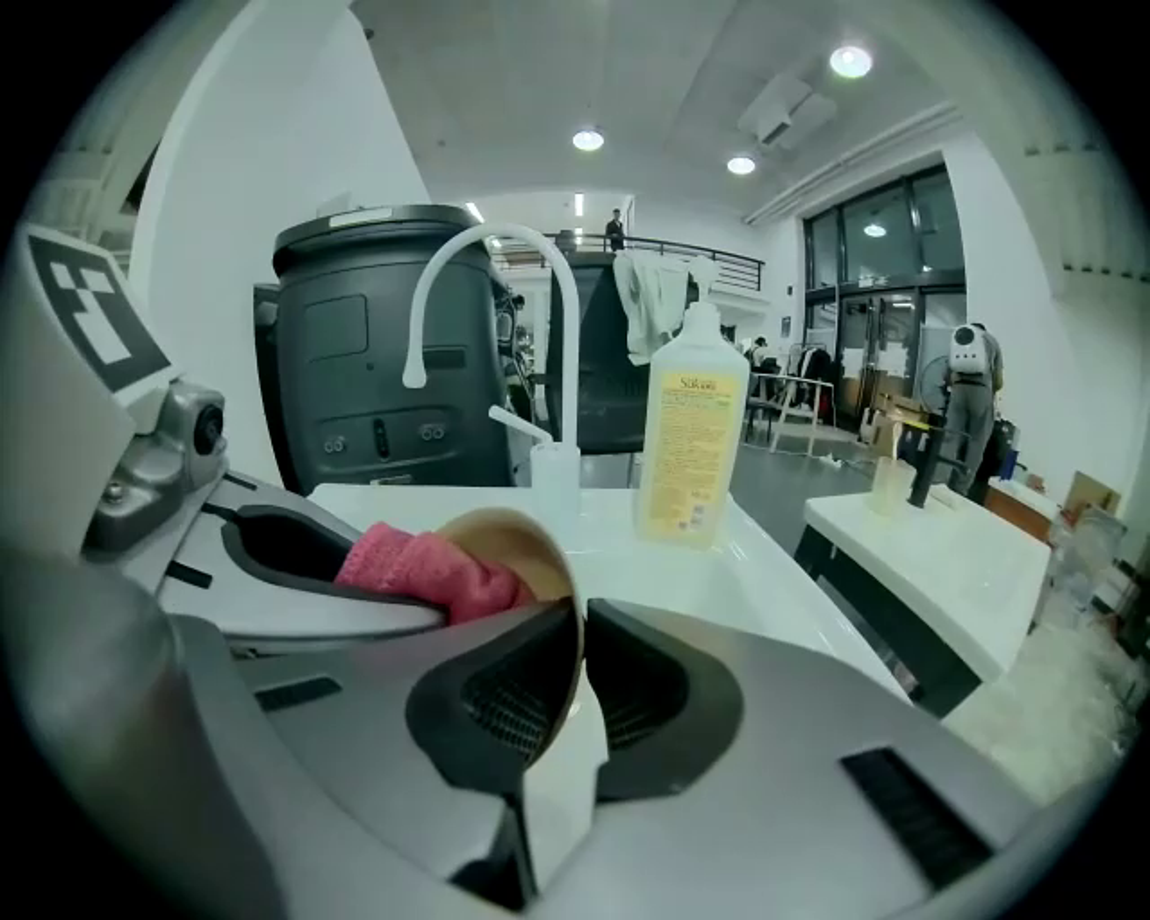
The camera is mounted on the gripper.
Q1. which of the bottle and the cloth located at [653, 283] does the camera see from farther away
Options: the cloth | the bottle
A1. the cloth

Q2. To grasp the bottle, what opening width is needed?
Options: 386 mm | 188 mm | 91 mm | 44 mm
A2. 91 mm

